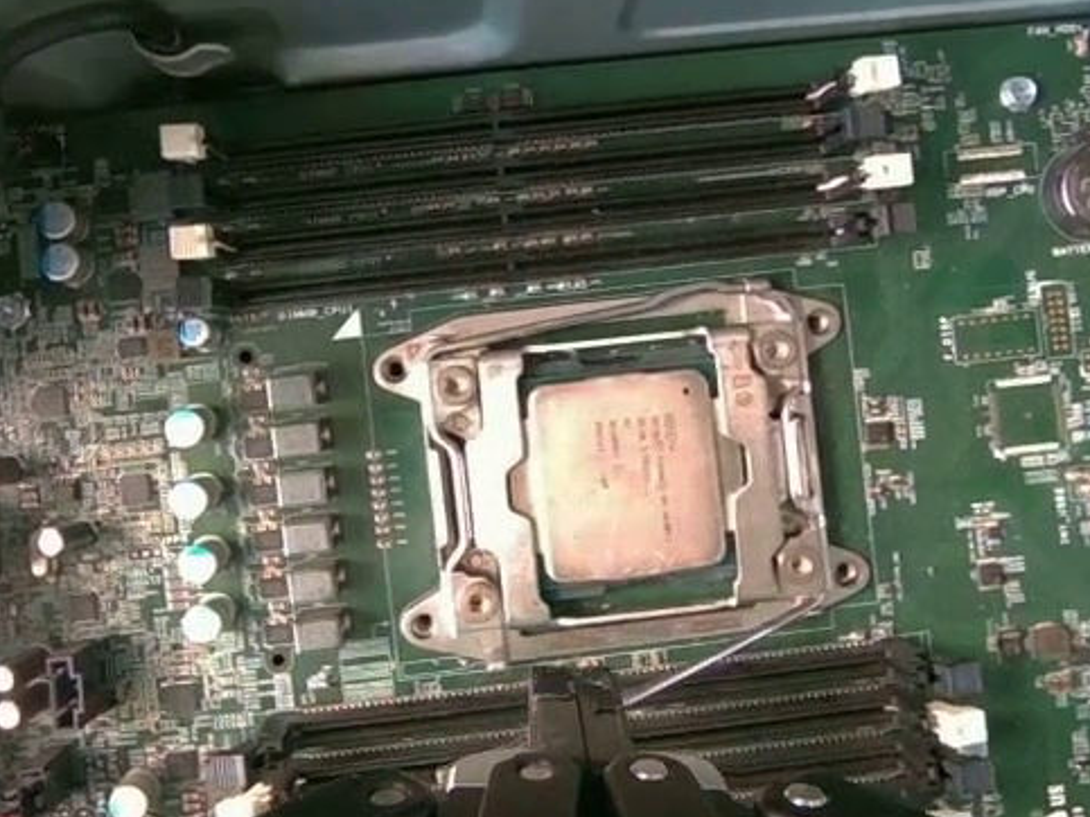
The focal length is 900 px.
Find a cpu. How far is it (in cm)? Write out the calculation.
Pixel: (626, 484)
Endpoints: (612, 374), (632, 579)
Apparent size = √((632 - 612)² + (579 - 374)²) = 206 px
Real size ≈ 4.3 cm
Depth = focal length × real size / apparent size = 900 × 4.3 / 206 = 18.8 cm
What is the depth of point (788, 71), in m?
0.199
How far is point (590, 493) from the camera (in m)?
0.188
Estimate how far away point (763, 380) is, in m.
0.190
